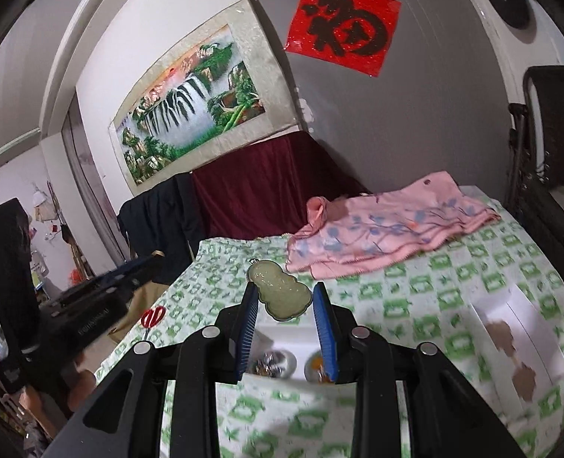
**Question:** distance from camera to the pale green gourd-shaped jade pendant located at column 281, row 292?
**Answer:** 12.6 cm

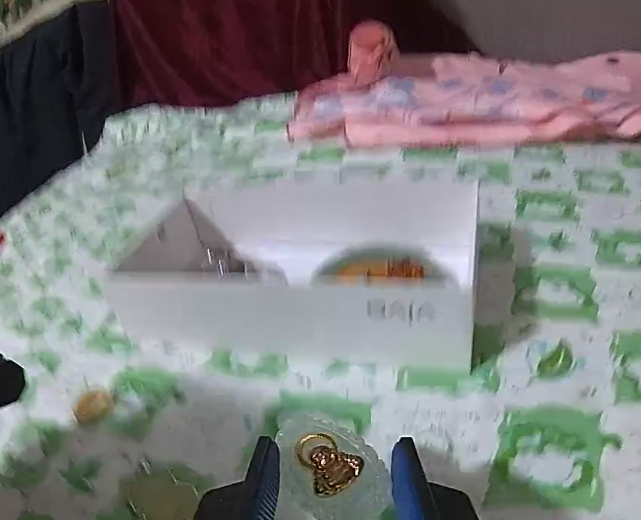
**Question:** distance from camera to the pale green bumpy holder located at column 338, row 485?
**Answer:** 11.5 cm

